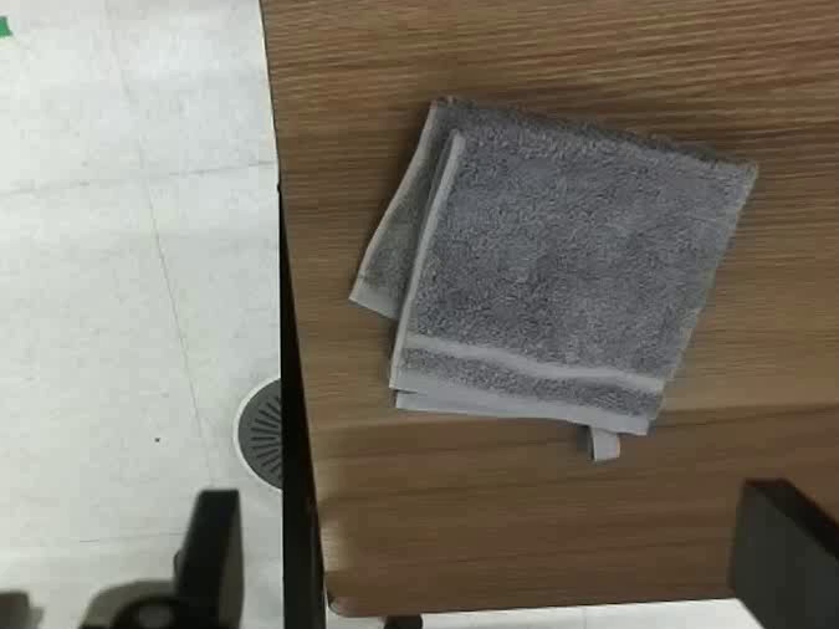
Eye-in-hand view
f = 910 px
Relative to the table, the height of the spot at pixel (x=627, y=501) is 0.0 cm.
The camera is 51.6 cm above the table.
